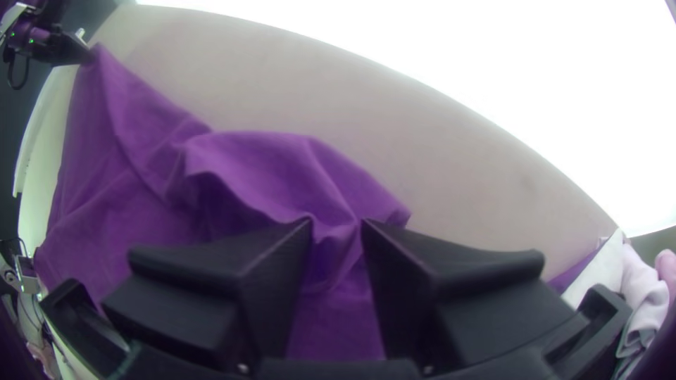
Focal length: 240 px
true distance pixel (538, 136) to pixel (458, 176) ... 12.2 centimetres
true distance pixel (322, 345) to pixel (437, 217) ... 13.0 centimetres
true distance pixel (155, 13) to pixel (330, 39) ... 35.1 centimetres
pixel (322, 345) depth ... 13.7 centimetres
